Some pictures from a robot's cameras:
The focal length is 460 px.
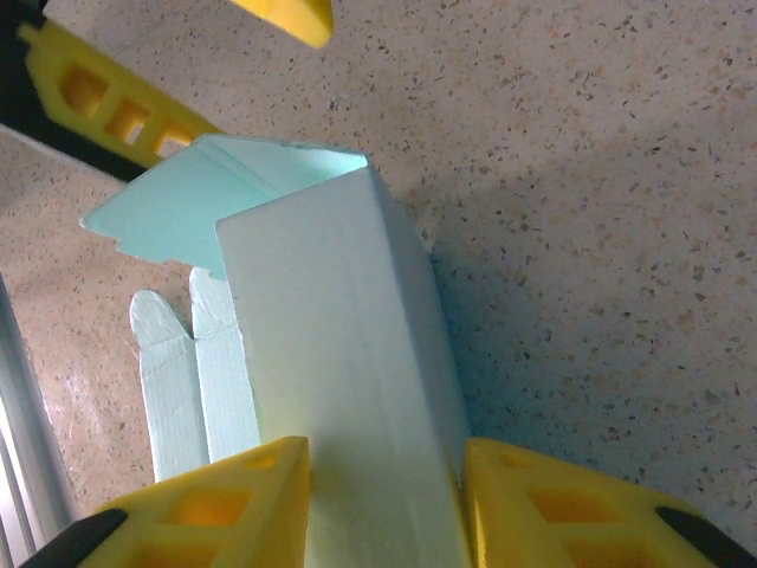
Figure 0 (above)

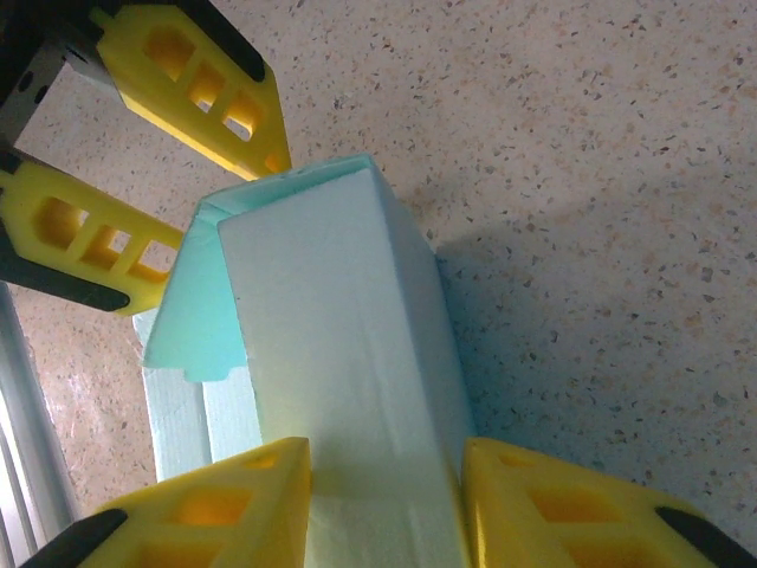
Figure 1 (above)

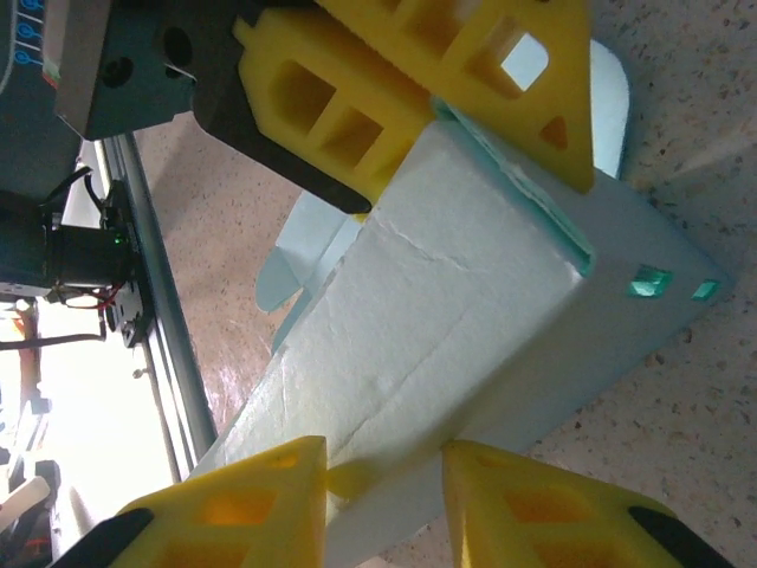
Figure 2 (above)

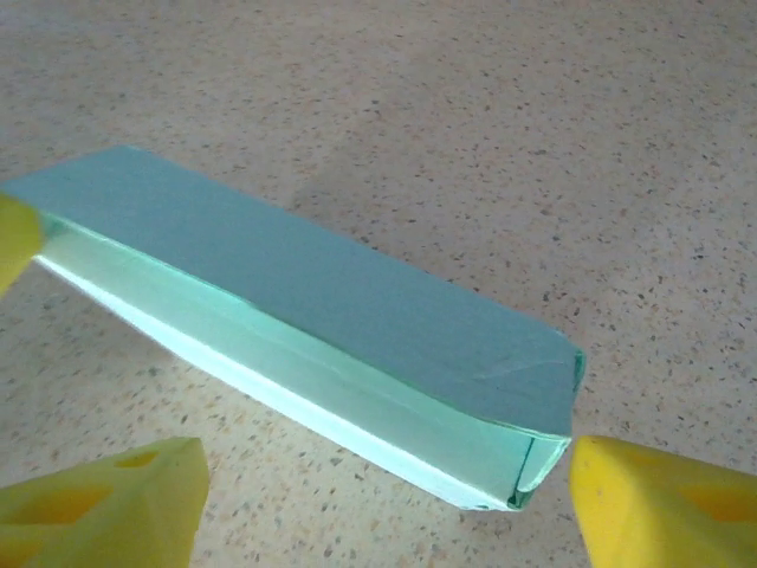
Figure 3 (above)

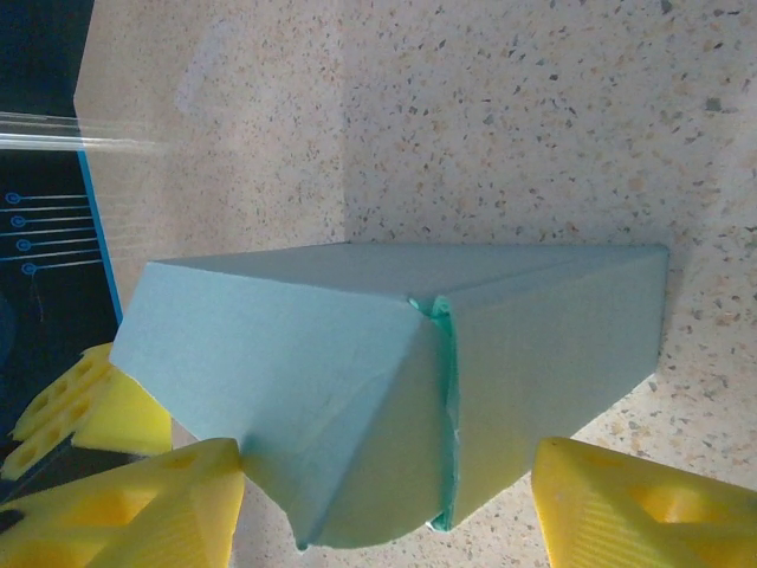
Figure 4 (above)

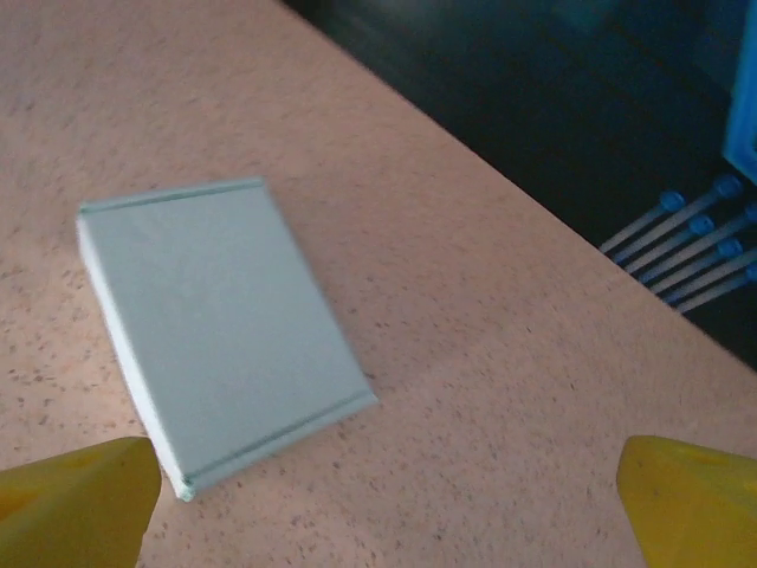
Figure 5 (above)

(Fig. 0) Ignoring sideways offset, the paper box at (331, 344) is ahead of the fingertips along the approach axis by 13 mm.
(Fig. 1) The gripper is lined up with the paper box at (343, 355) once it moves 9 mm left and 18 mm up.
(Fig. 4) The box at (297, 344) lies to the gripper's left.
